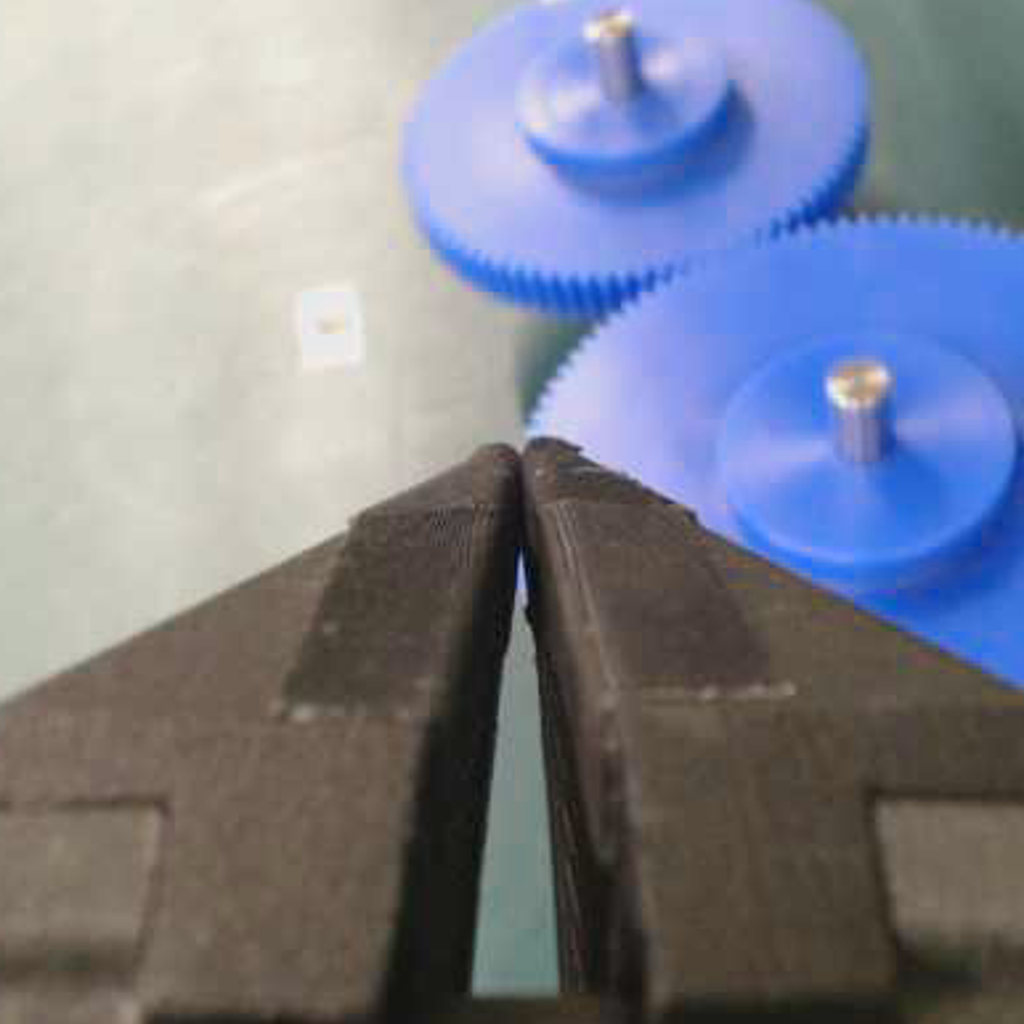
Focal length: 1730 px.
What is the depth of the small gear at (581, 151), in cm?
45.2
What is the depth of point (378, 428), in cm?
46.6
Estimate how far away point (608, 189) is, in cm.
42.8
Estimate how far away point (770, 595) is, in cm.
10.7
